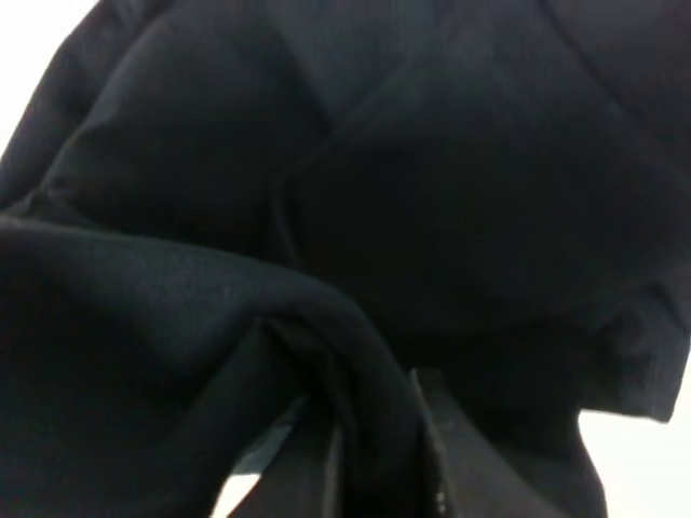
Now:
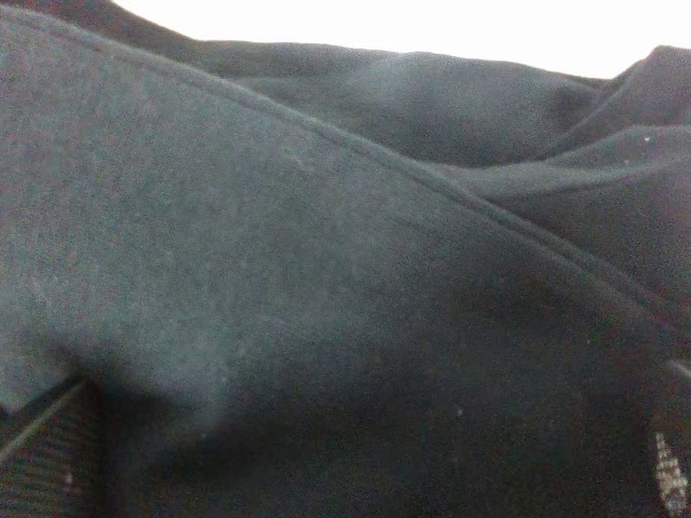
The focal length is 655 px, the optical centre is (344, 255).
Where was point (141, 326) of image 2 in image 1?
out of view
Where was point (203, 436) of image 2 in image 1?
out of view
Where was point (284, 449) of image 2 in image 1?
out of view
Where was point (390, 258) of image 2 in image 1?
out of view
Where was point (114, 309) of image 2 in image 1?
out of view
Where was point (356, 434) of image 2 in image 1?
out of view
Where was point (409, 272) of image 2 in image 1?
out of view
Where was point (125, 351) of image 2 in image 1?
out of view
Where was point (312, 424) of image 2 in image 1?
out of view
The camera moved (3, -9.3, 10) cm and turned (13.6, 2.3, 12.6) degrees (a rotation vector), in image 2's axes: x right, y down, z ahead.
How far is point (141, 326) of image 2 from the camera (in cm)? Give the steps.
Match in image 1: out of view, so can't triangulate
Depth by eye ≈ 11.4 cm
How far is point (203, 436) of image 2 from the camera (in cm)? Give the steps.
Match in image 1: out of view, so can't triangulate
Depth by eye ≈ 11.2 cm
